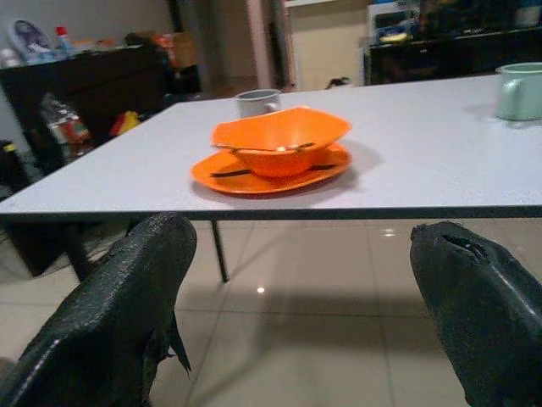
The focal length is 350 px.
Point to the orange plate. (271, 181)
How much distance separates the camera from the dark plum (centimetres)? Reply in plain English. I don't see a dark plum.
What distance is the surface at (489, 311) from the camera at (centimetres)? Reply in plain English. The depth is 6.6 cm.
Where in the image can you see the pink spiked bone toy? I can't find the pink spiked bone toy in this picture.
